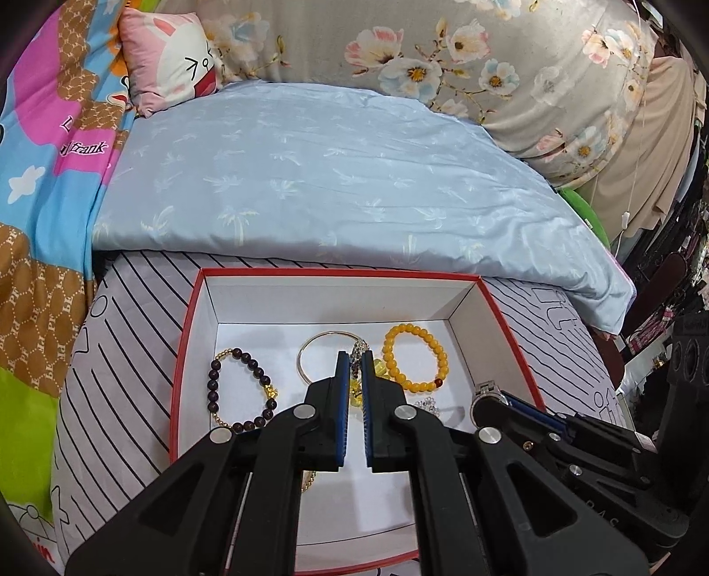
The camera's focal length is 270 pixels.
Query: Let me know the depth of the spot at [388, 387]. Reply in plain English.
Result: The scene depth at the spot at [388, 387] is 3.6 inches.
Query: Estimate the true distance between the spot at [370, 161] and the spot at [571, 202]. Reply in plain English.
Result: The distance separating the spot at [370, 161] and the spot at [571, 202] is roughly 37.0 inches.
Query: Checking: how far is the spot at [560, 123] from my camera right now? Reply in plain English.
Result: From the viewpoint of this photo, the spot at [560, 123] is 28.1 inches away.
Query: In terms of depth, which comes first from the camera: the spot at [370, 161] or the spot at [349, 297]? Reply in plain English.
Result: In this photo, of the spot at [370, 161] and the spot at [349, 297], the one closer to the camera is the spot at [349, 297].
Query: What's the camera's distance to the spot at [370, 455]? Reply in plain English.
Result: In this image, the depth of the spot at [370, 455] is roughly 2.5 inches.
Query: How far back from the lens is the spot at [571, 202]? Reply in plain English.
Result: The spot at [571, 202] has a depth from the camera of 31.4 inches.
